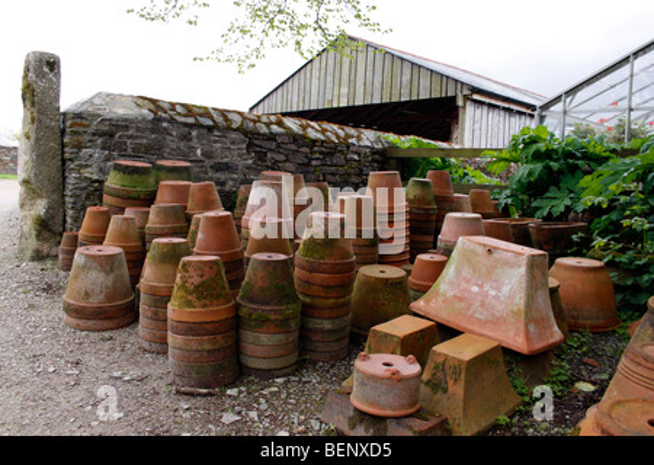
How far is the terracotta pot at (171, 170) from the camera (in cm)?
457.4
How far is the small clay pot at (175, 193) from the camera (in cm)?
407.4
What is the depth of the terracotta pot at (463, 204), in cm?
461.7
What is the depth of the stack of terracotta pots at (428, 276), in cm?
336.7
